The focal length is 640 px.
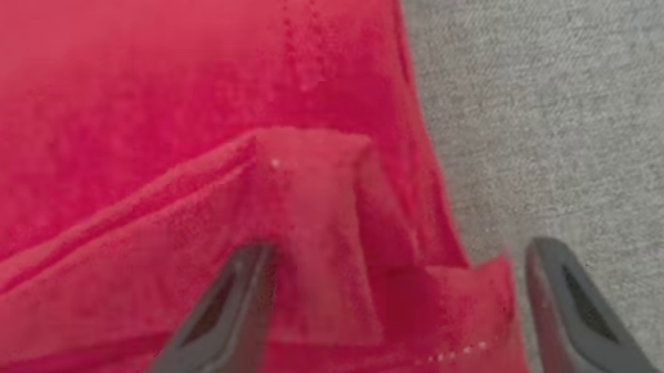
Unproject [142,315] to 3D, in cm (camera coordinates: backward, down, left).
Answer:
(-11.8, 2.3, 3.4)

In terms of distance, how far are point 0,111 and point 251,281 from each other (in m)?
0.06

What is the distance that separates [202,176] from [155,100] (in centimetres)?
2.0

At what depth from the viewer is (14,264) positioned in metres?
0.12

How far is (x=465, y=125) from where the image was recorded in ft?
0.42

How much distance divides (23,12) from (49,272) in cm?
5.1

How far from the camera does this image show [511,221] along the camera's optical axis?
12.2 centimetres

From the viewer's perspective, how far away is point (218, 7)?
12.3cm

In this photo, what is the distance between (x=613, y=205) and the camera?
0.12 metres

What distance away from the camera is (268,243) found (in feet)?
0.36

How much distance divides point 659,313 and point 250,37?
94 mm

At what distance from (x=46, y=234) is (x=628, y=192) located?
11.1cm

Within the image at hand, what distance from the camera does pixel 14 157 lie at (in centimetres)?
12.5

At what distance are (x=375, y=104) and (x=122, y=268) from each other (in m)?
0.05

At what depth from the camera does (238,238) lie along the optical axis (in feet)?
0.37

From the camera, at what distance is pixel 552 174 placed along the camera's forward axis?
0.12 meters

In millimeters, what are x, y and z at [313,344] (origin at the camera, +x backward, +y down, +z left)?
(-116, 29, 3)

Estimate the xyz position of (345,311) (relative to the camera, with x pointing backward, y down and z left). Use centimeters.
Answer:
(-11.2, 2.2, -0.2)
